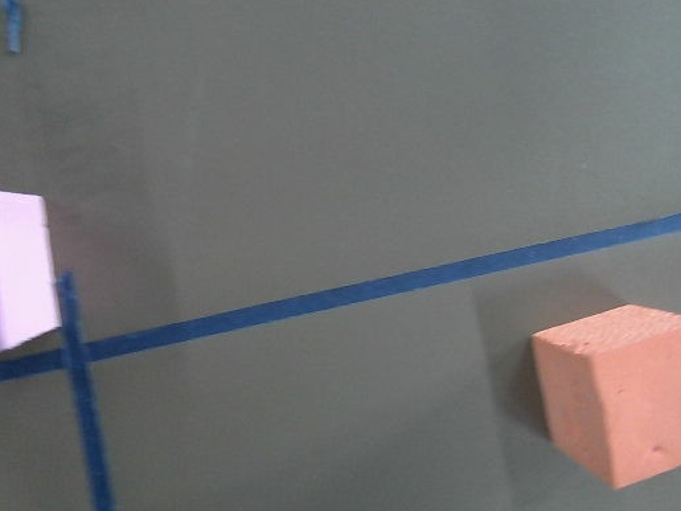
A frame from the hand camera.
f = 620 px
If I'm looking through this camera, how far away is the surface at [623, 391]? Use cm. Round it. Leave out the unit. 29
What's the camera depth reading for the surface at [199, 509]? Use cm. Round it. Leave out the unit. 32
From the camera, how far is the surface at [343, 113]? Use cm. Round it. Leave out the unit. 33
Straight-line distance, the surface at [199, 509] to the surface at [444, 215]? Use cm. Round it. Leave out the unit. 20
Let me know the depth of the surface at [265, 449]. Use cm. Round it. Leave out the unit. 33
